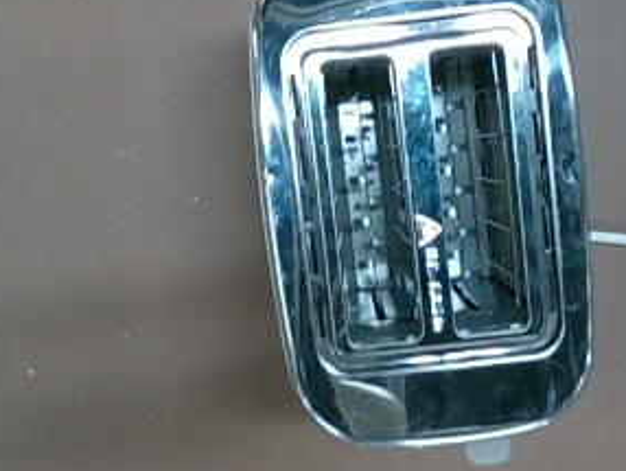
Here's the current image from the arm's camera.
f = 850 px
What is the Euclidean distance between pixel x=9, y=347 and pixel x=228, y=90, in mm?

approx. 242 millimeters

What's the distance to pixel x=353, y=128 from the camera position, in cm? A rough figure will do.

approx. 48 centimeters

